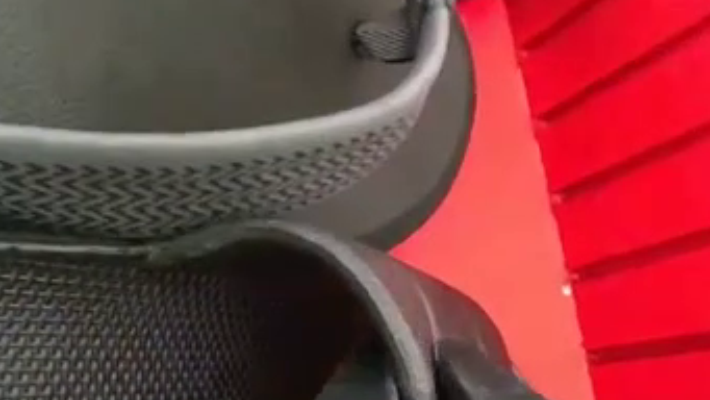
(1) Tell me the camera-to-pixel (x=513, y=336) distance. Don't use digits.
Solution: twenty-three centimetres
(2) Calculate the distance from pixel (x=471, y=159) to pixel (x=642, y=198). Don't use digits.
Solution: six centimetres
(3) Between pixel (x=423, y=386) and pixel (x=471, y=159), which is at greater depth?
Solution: pixel (x=471, y=159)
